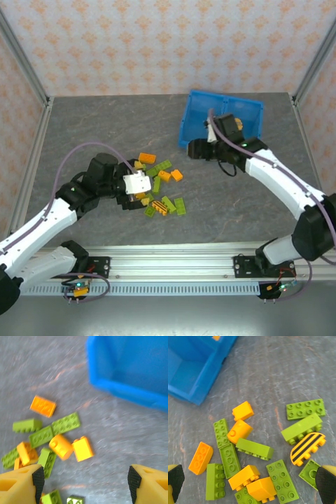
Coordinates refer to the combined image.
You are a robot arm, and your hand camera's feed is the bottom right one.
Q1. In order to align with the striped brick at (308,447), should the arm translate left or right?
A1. Right for the striped brick at (308,447).

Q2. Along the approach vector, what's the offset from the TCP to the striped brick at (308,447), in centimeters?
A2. Approx. 10.0 cm.

